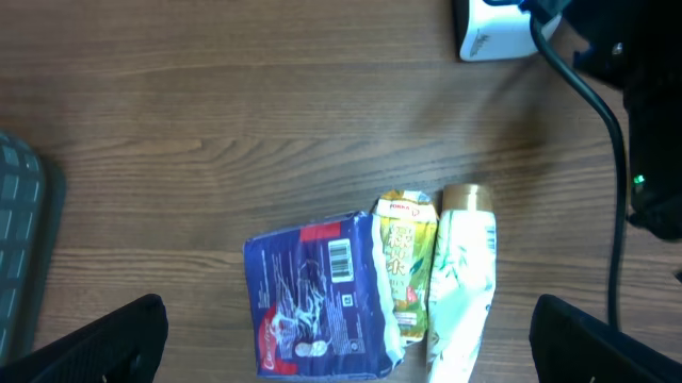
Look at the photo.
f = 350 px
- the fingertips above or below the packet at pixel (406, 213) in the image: below
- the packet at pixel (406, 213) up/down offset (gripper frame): 8.9cm down
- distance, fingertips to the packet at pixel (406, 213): 23.9cm
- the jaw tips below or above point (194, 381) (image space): above
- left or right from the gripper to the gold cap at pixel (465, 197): right
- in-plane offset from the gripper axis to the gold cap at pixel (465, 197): 11.4cm right / 7.3cm down
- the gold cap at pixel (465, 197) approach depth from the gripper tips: 21.5cm
